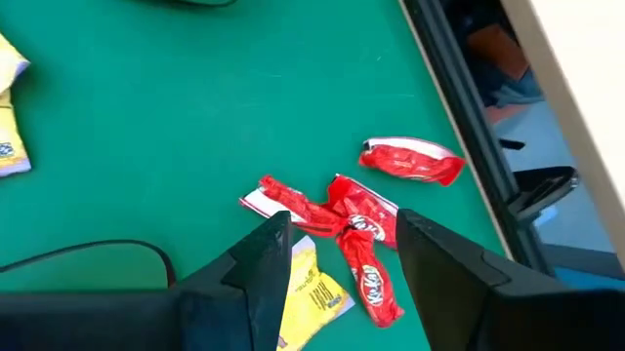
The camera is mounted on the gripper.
If you slide a card upward over the picture from the bottom, which of the red candy packet at (413, 159) or the yellow packet at (319, 301) disappears sooner?
1. the red candy packet
2. the yellow packet
Answer: 2. the yellow packet
Rotate the picture 90 degrees anticlockwise: which edge, bottom or top, is the red candy packet at (413, 159) now closer to?
1. bottom
2. top
Answer: 2. top
Suppose the red candy packet at (413, 159) stays put and the yellow packet at (319, 301) gets nudged toward it. Seen from the camera, does the yellow packet at (319, 301) slide right or left?
1. left
2. right
Answer: 2. right
If you index the photo as a matrix with rows counted from the top, does the yellow packet at (319, 301) sit in a later row than the red candy packet at (413, 159)?
1. no
2. yes
Answer: 2. yes
